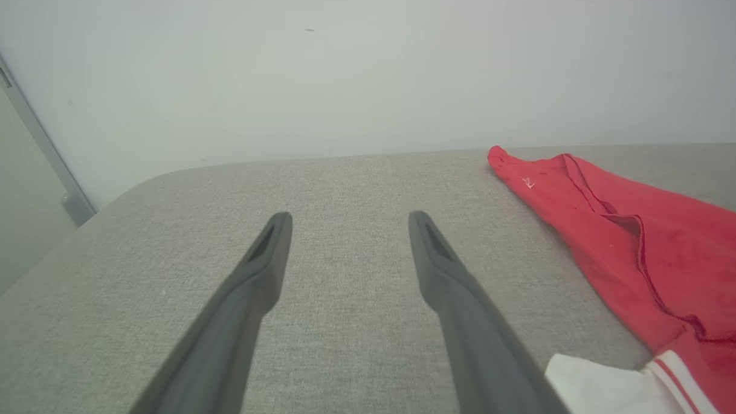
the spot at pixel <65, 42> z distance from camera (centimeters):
49.0
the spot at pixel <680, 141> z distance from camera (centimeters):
58.9
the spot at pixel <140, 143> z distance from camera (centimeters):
60.6
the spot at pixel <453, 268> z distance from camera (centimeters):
7.9
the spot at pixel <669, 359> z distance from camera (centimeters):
14.4
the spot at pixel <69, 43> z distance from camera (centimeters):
49.1
